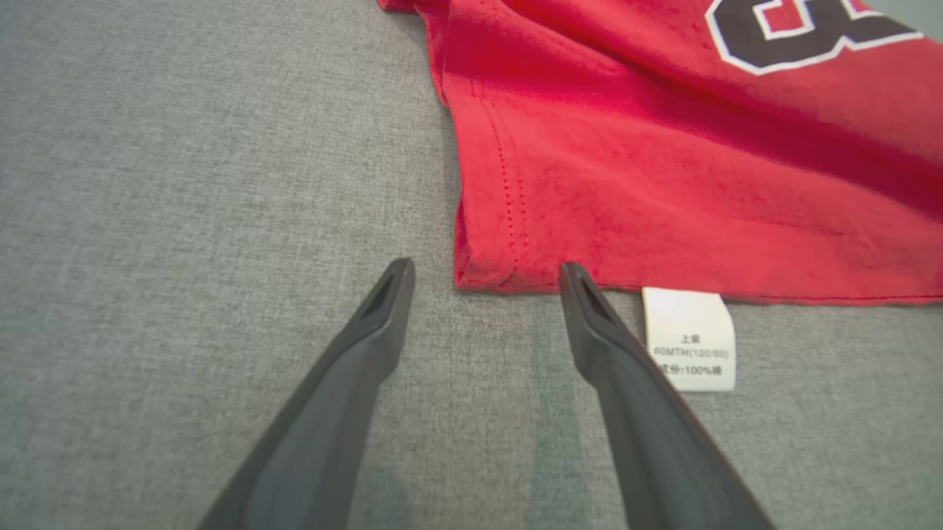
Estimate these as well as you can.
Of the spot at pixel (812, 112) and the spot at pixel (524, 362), the spot at pixel (524, 362) is lower.
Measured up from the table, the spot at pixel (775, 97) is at 3.0 centimetres.
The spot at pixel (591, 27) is 2.4 centimetres above the table.
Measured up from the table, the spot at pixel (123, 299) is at 0.0 centimetres.
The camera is 9.8 centimetres above the table.
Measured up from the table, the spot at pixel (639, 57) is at 2.3 centimetres.
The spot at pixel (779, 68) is 3.6 centimetres above the table.
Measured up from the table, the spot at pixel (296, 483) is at 3.1 centimetres.
